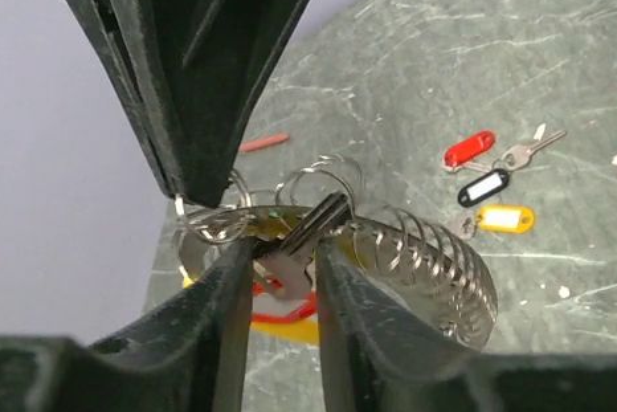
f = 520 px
- Along the image's horizontal axis, which side of the yellow-tagged key at (511, 219) do the jaws fall on?
- left
- with the silver key at (515, 159) stationary, does the gripper need to move left to line up with it? Yes or no?
- no
